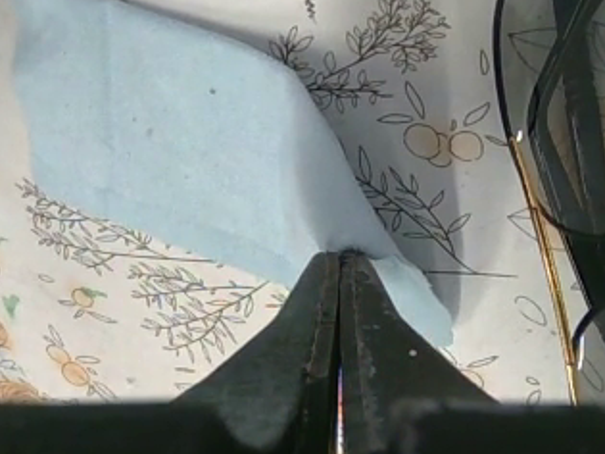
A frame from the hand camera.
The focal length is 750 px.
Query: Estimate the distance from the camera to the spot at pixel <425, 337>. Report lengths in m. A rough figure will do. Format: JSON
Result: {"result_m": 0.10}
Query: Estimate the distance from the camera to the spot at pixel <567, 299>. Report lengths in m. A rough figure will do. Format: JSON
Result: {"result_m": 0.19}
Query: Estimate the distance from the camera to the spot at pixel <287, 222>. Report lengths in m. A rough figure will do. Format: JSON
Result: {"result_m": 0.21}
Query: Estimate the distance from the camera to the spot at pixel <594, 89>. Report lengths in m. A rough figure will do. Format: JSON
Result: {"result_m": 0.15}
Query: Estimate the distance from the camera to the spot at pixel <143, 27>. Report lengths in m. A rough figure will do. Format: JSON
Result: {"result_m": 0.19}
